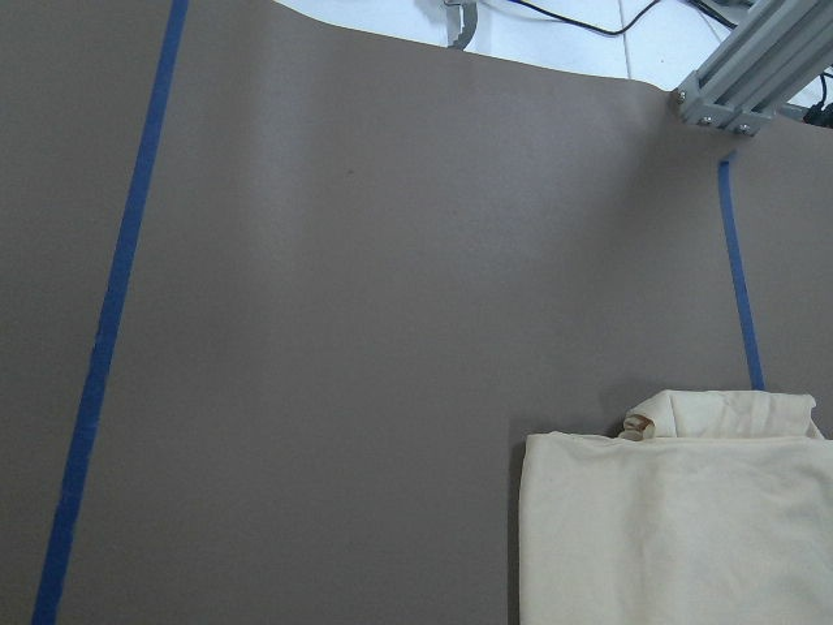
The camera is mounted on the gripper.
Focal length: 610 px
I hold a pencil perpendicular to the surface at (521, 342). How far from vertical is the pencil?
0°.
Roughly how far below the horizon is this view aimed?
65°.
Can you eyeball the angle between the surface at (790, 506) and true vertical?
89°.
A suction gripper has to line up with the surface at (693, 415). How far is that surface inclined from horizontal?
18°.
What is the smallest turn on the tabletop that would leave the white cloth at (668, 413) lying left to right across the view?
2°.
